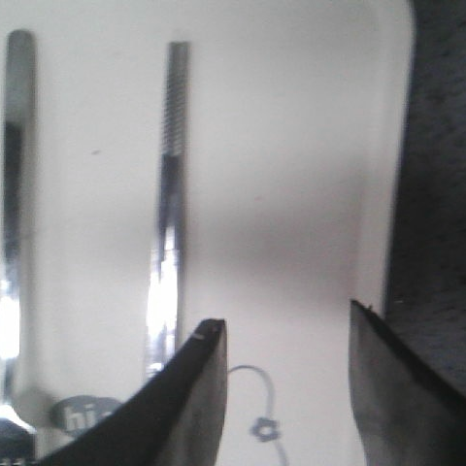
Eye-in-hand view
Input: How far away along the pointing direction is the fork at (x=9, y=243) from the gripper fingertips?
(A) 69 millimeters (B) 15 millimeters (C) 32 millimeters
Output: A
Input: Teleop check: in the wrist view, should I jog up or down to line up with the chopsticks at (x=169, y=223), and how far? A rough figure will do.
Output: 5 millimeters up
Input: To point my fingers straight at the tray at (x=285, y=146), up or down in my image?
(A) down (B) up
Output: B
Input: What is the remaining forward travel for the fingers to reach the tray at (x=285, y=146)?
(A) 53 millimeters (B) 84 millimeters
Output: B
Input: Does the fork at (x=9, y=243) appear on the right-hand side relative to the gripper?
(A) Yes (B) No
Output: B
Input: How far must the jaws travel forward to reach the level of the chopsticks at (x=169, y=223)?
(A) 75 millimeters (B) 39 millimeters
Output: A
